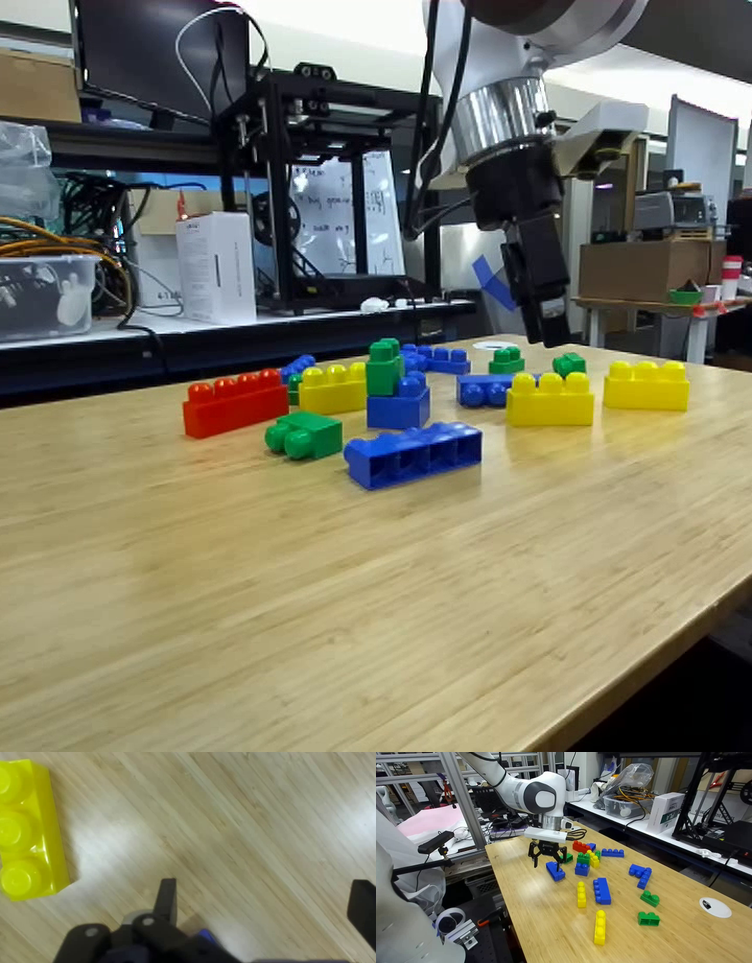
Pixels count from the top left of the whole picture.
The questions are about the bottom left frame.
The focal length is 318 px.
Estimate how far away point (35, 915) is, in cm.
25.9
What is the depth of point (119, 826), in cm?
26.2
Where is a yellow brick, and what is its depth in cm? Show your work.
Position in the image: (27, 833)
Opposite edges: (9, 760), (36, 898)
Apparent size = √((36 − 9)² + (898 − 760)²) = 141 px
Real size ≈ 9.2 cm
Distance from the camera = focal length × real size / apparent size = 318 × 9.2 / 141 = 20.7 cm
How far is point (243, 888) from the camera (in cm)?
28.2
